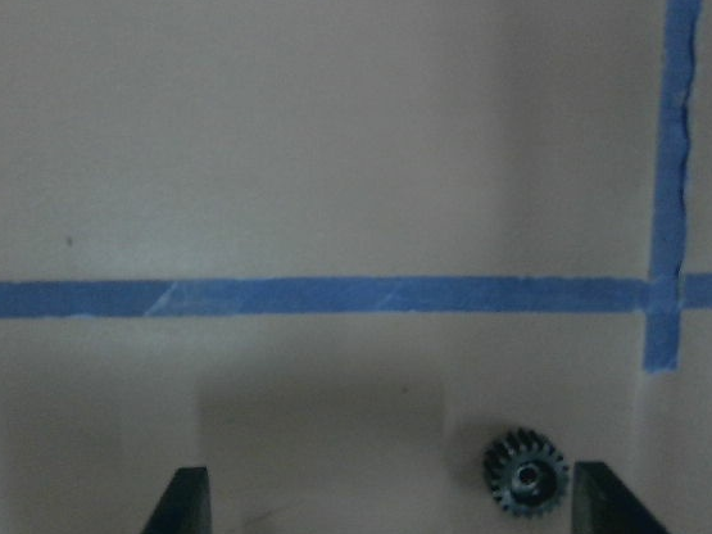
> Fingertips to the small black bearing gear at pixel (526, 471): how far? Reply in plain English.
The straight-line distance between the gripper tips and the small black bearing gear at pixel (526, 471) is 40 mm.
